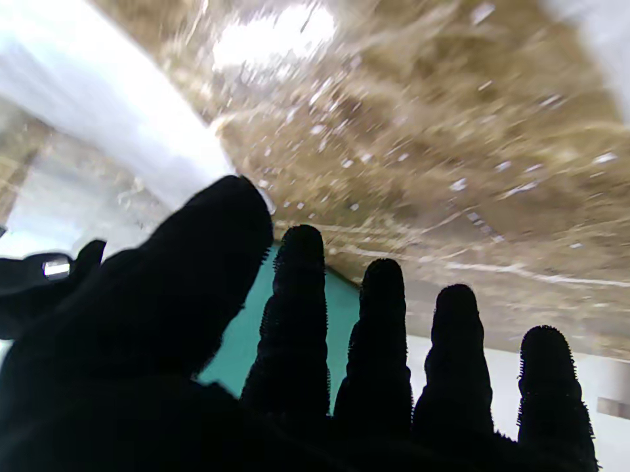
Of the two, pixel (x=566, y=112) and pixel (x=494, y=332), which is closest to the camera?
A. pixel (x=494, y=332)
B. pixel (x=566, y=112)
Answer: B.
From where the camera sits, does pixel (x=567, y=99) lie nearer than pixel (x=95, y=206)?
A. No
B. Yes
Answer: B.
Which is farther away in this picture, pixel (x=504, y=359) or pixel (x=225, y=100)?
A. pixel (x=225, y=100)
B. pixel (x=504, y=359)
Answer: B.
